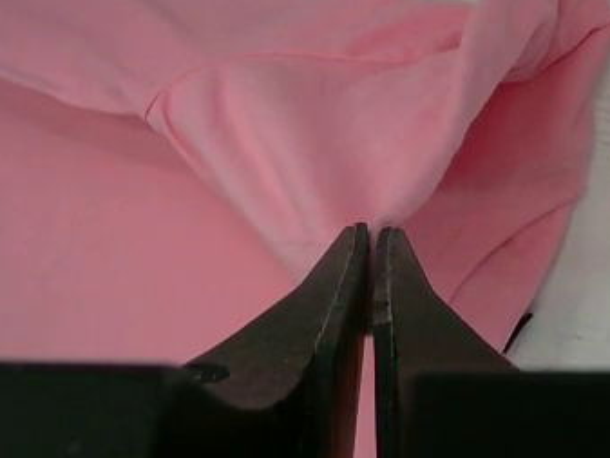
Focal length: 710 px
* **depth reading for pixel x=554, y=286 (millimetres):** 280
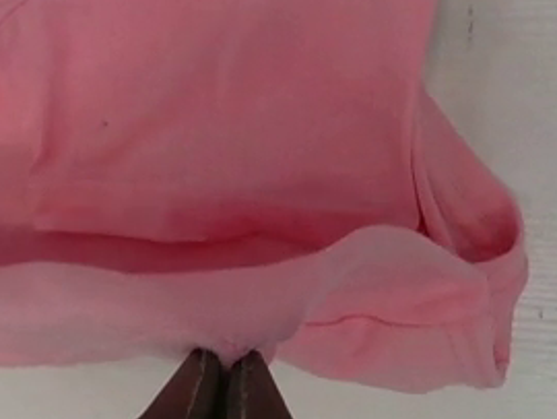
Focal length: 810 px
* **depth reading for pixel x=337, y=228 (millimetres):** 320
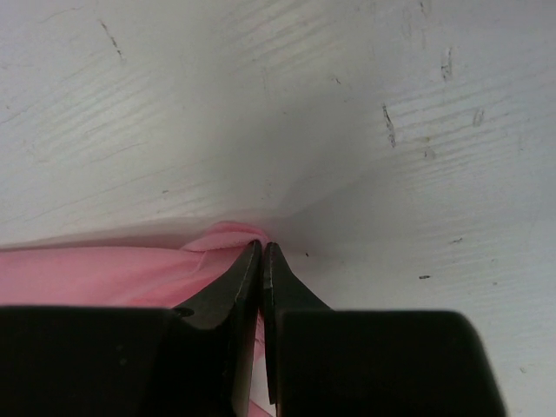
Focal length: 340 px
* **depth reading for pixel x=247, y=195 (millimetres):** 144
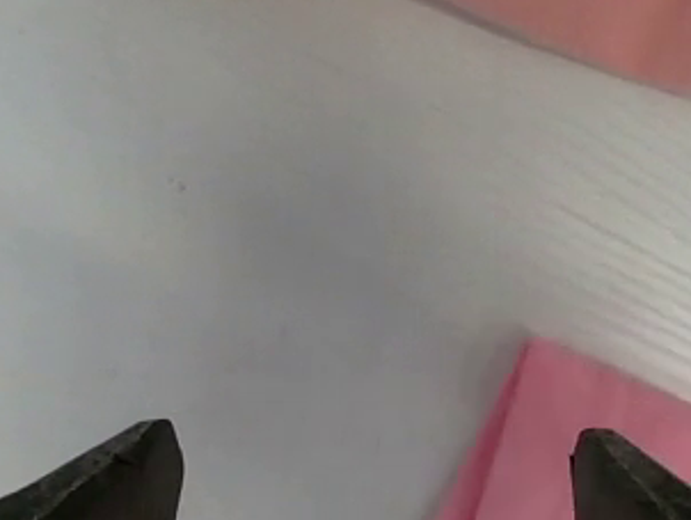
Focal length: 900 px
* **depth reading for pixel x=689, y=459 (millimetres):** 191
